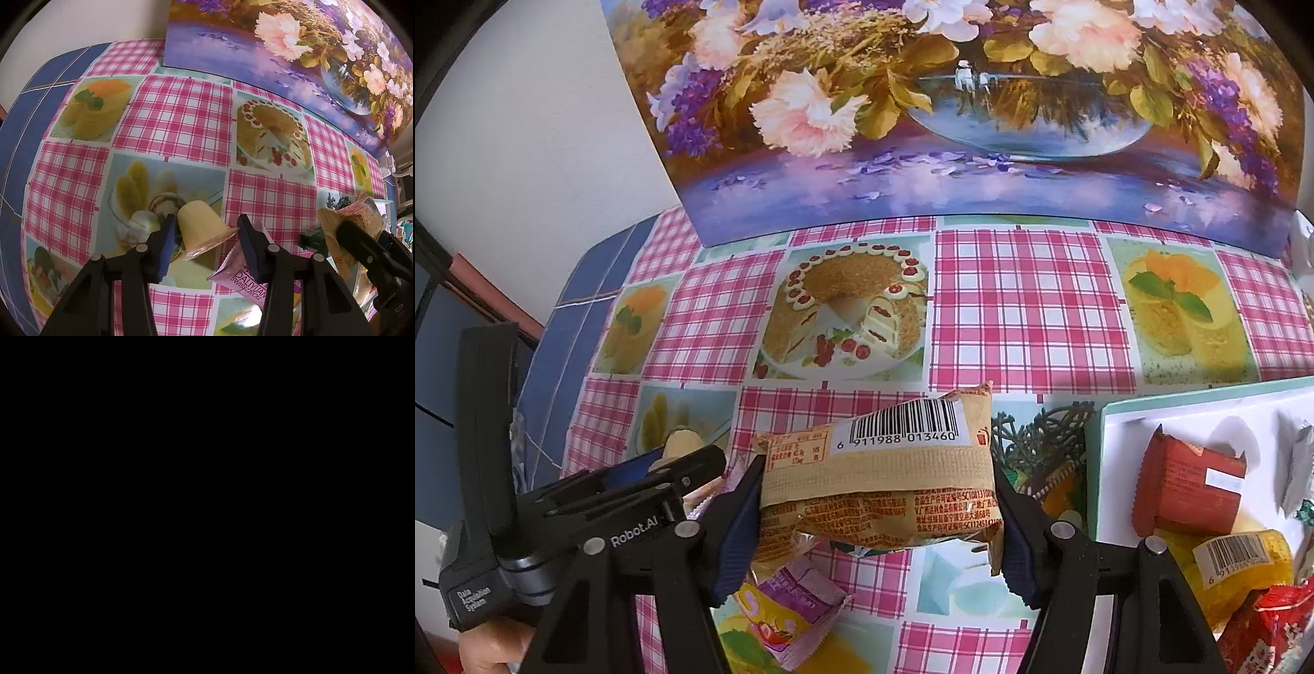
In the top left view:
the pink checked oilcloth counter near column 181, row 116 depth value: 6.5 in
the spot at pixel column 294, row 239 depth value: 5.7 in
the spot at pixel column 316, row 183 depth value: 6.7 in
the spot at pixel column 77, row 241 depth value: 4.2 in
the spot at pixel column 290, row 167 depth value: 6.7 in
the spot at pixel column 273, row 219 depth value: 5.8 in
